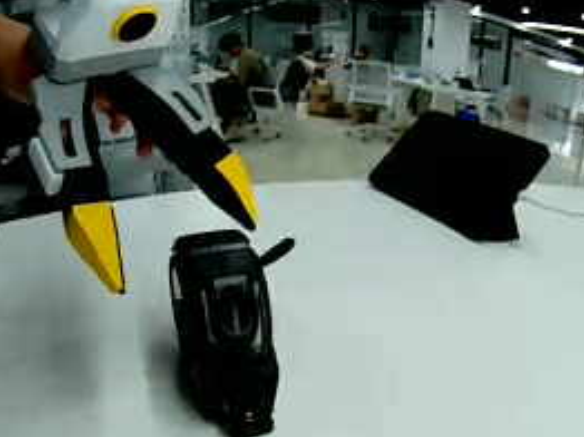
(1) Okay, point (221,83) versus point (288,3): which one's closer to the camera?
Solution: Point (221,83).
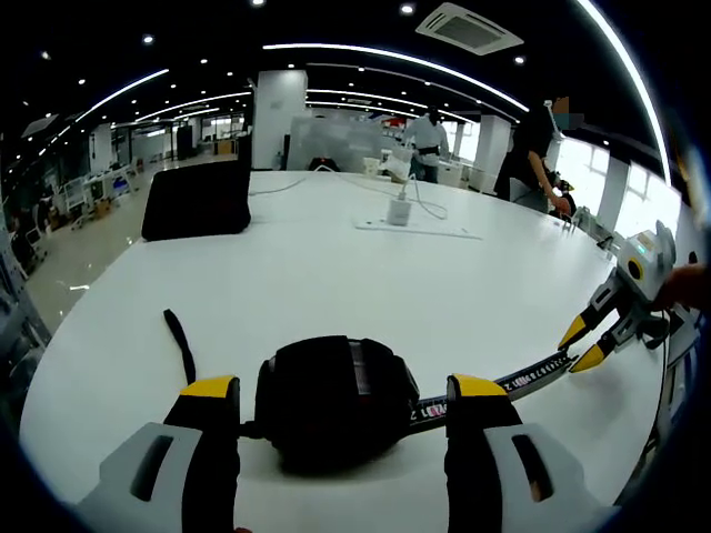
(2) Okay, point (309,225) versus point (191,261): which one's closer to the camera?
Solution: Point (191,261).
